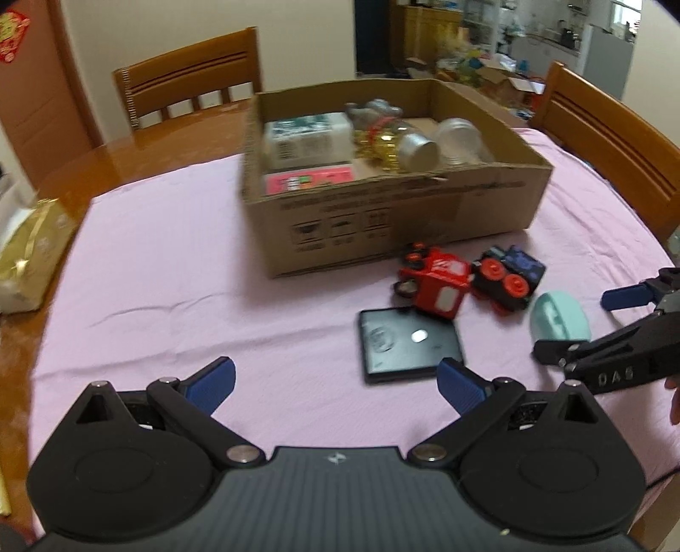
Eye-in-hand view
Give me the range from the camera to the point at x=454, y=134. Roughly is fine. 26 centimeters
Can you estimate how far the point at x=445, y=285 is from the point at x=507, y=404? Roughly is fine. 12 centimeters
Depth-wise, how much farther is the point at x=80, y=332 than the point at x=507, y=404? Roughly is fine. 14 centimeters
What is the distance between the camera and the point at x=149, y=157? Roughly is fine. 40 centimeters
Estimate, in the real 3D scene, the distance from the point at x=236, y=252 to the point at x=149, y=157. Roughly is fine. 30 centimeters
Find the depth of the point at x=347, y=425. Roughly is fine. 18 centimeters
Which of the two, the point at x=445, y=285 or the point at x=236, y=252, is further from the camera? the point at x=236, y=252
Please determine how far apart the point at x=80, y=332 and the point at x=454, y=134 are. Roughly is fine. 40 centimeters
